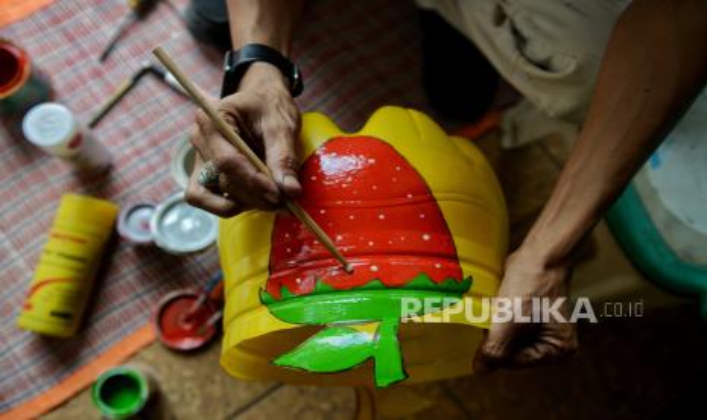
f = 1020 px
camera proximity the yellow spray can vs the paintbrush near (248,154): the paintbrush
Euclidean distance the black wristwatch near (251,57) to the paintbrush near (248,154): 0.145 metres
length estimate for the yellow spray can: 0.166 metres
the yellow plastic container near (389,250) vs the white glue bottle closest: the yellow plastic container
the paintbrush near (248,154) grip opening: 0.006 metres
